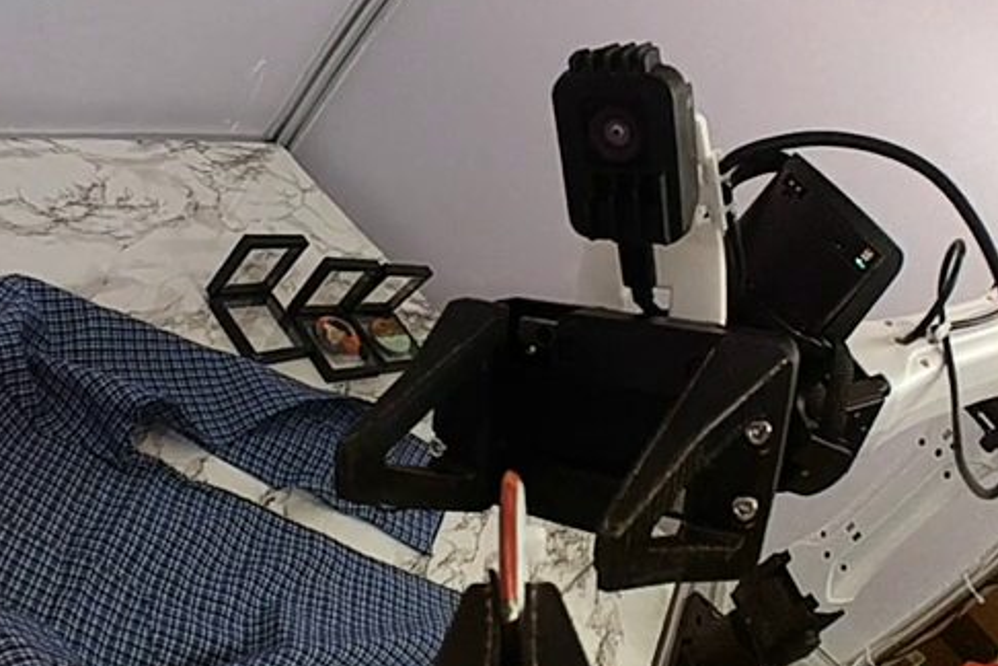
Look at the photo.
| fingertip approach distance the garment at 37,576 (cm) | 11 |
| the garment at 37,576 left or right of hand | left |
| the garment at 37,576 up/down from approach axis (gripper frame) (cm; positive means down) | 17 |
